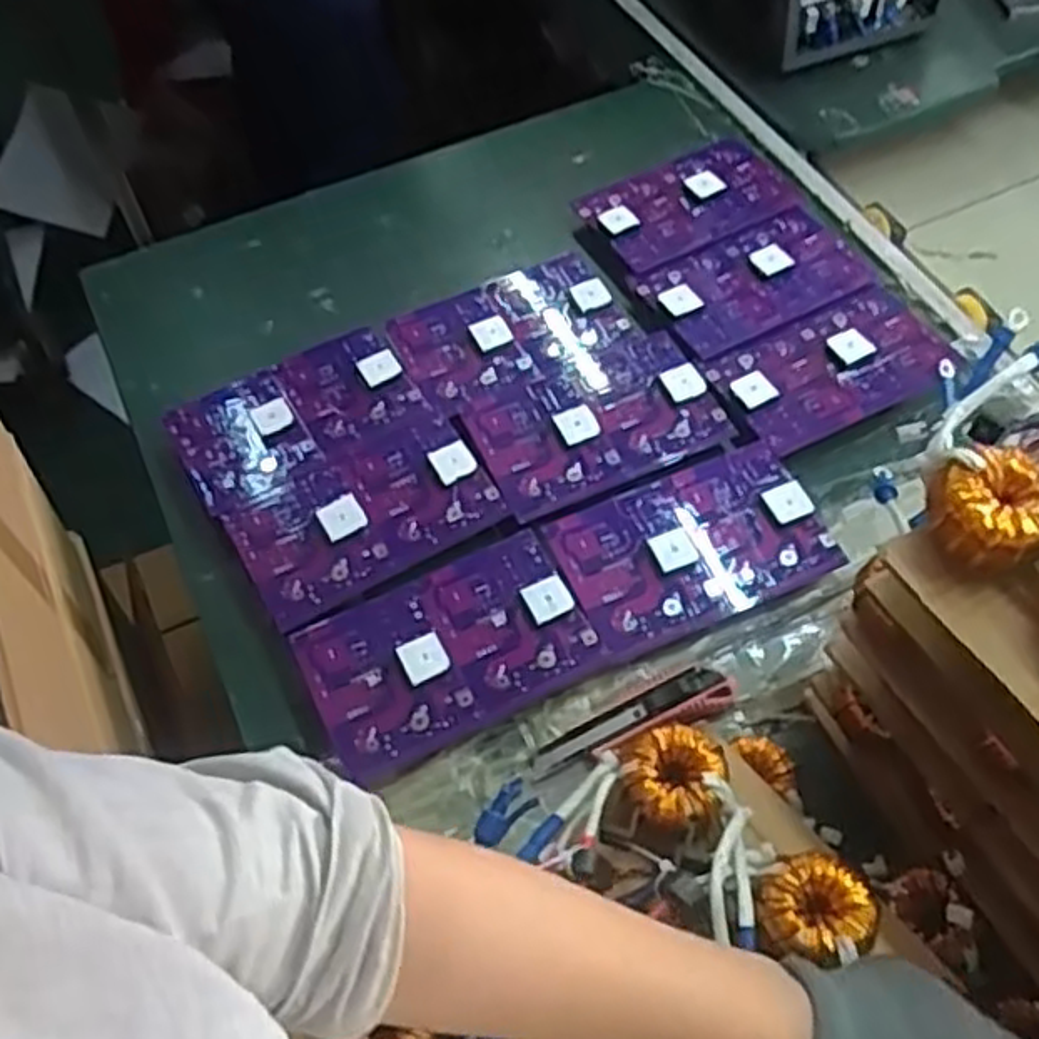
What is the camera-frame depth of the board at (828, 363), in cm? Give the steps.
Edge pixels: (734, 418), (931, 326)
Actual span parallel to the image plane ≈ 18.6 cm
Apparent span = √((931 - 734)² + (418 - 326)²) = 217 px
Focal length ≈ 1010 px
Distance = focal length × actual span / apparent span = 1010 × 18.6 / 217 = 86.6 cm
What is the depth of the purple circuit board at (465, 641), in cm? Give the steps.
Edge pixels: (321, 722), (572, 596)
Actual span parallel to the image plane ≈ 20.3 cm
Apparent span = √((572 - 321)² + (722 - 596)²) = 281 px
Distance = focal length × actual span / apparent span = 1010 × 20.3 / 281 = 73.0 cm
